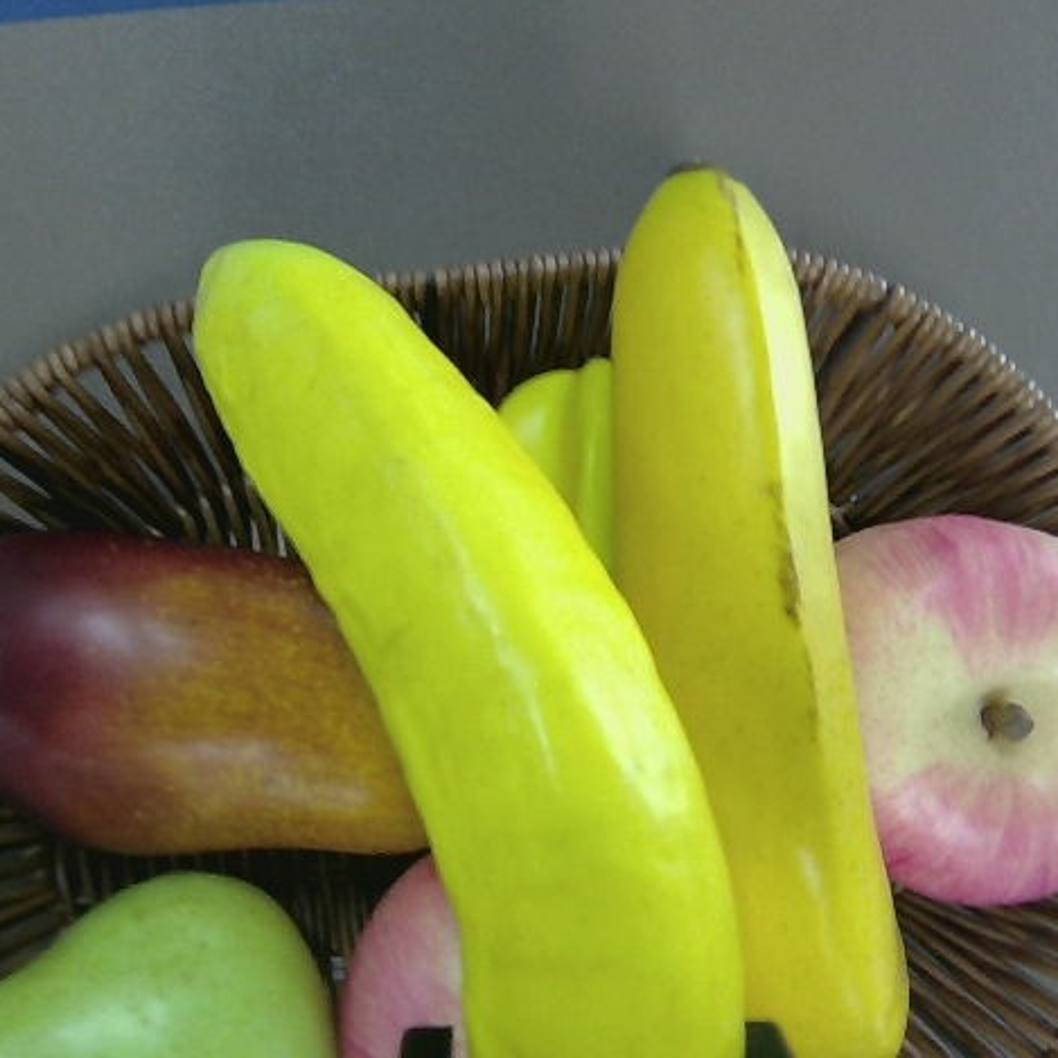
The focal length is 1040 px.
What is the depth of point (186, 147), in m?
0.27
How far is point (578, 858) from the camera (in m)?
0.14
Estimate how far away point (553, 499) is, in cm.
16.2
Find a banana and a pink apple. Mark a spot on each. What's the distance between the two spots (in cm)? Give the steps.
Banana: at (720, 499), depth ≈ 18.1 cm
Pink apple: at (1011, 673), depth ≈ 20.4 cm
Offset across the image ≈ 7.1 cm
Depth offset = 20.4 − 18.1 = 2.3 cm
Total distance = √(offset across the image² + depth offset²) = √(7.1² + 2.3²) = 7.5 cm
